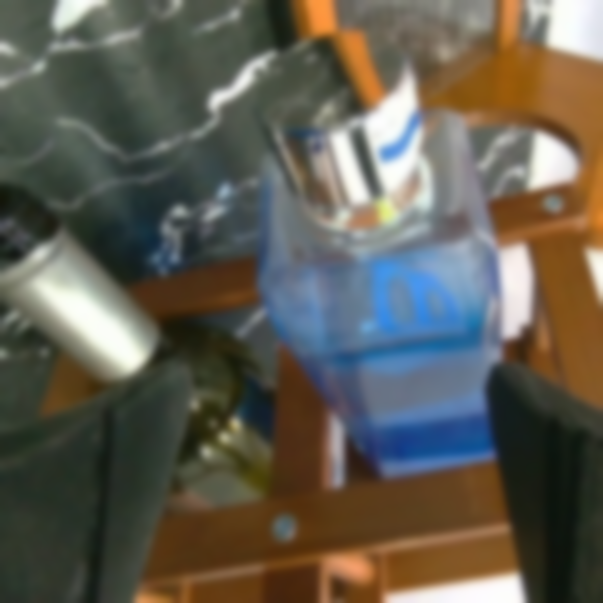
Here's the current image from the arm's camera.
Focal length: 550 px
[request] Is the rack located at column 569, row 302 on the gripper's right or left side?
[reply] right
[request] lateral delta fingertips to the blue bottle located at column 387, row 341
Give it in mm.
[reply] right: 13
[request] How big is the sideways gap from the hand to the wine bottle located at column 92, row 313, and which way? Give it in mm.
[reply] left: 75
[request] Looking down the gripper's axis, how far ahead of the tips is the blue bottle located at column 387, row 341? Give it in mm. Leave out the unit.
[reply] 5
